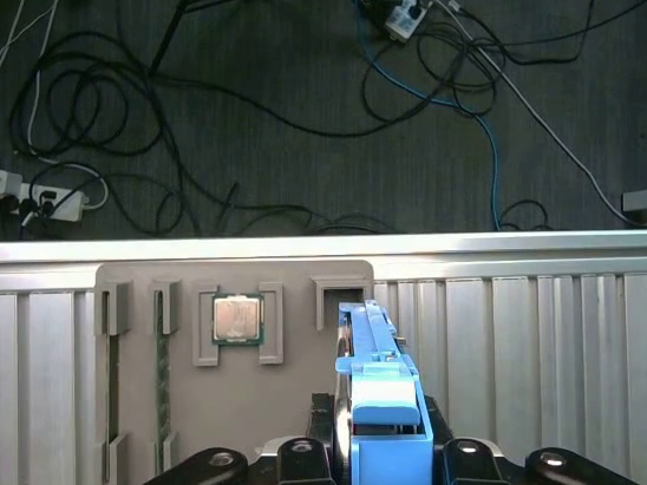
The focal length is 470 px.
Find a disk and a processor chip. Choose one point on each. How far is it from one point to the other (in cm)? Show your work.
Disk: at (387, 420), depth ≈ 12.1 cm
Processor chip: at (237, 319), depth ≈ 34.2 cm
Gap across the image ≈ 9.2 cm
Depth gap = 34.2 - 12.1 = 22.1 cm
Distance = √(gap across the image² + depth gap²) = √(9.2² + 22.1²) = 23.9 cm
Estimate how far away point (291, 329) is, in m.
0.35
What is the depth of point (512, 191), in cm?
125.9
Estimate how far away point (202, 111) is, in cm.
117.4
